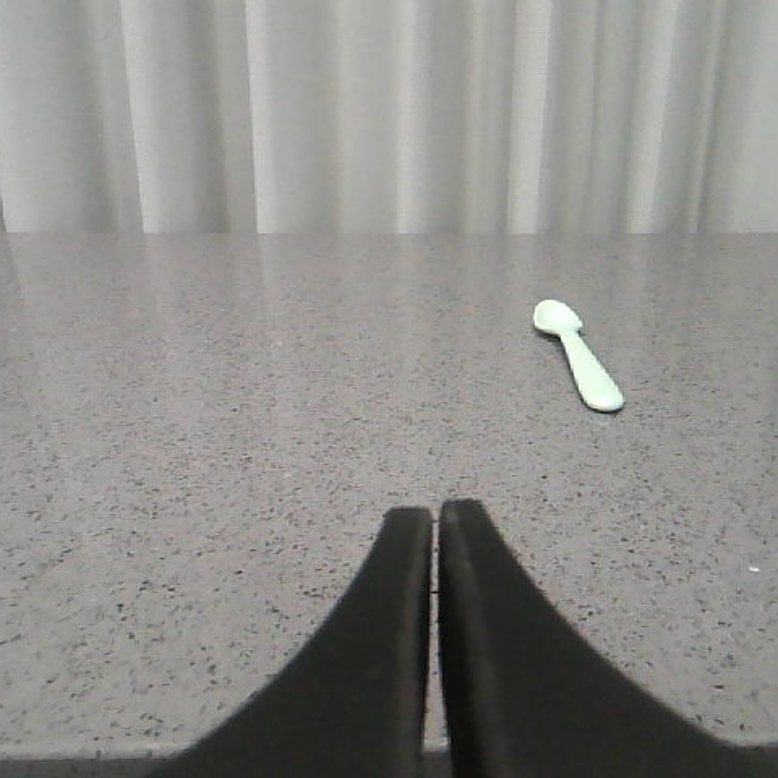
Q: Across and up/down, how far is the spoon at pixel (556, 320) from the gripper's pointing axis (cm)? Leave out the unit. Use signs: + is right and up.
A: (9.4, -10.8)
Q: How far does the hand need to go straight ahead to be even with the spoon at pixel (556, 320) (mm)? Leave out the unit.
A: 420
